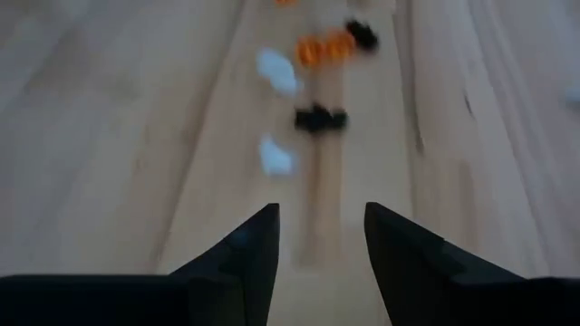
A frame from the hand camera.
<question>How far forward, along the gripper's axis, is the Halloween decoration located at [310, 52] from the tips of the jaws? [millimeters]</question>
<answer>146 millimeters</answer>
